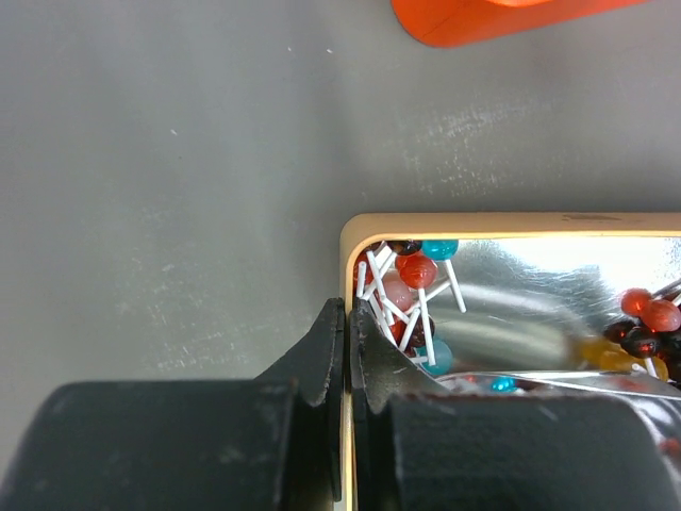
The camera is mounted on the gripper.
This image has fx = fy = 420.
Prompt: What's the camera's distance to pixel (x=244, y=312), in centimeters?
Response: 17.6cm

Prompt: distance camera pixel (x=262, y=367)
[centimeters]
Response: 18.4cm

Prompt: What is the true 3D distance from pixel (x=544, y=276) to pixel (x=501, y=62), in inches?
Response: 3.6in

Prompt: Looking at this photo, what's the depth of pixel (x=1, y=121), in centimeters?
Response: 14.5cm

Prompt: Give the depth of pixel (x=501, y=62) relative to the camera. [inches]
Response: 6.5in

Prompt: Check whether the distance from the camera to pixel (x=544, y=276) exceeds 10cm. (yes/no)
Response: yes

